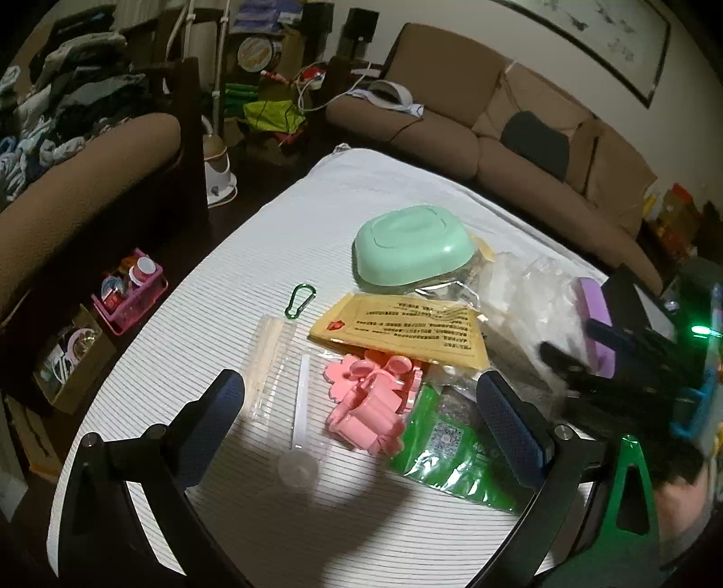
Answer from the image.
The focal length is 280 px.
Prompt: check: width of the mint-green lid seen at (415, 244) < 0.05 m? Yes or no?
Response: no

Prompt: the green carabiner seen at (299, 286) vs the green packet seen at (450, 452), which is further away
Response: the green carabiner

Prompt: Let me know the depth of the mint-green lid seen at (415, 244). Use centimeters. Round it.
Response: 26 cm

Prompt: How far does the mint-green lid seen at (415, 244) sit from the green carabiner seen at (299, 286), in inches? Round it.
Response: 5 in

